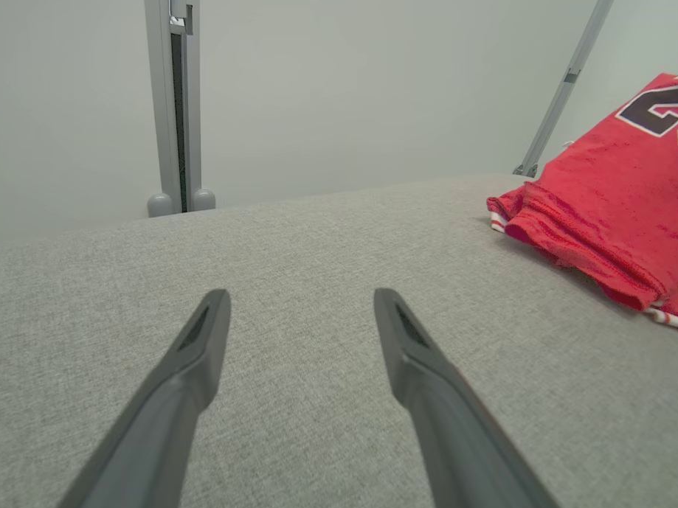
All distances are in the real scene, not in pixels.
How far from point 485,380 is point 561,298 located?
0.393ft

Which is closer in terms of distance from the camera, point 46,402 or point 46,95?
point 46,402

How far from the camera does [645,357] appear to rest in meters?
0.224

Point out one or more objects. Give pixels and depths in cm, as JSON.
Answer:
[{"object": "grey post", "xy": [174, 102], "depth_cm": 52.7}]

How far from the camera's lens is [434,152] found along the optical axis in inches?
35.56

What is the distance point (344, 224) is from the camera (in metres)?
0.314

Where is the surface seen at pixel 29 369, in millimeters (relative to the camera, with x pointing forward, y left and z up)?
(142, 135, -50)

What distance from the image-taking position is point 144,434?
0.190ft

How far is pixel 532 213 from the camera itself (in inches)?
12.38

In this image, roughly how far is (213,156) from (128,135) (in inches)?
5.27

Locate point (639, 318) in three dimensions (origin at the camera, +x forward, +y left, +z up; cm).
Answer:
(26.1, -21.2, -4.6)

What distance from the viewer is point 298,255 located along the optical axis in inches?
10.00

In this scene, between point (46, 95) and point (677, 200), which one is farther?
point (46, 95)

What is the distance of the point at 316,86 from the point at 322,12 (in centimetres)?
10.7

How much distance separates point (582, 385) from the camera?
19.2 cm

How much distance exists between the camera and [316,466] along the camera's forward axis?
0.426 ft

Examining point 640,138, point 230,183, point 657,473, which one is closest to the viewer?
point 657,473

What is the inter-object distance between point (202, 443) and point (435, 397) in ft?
0.334
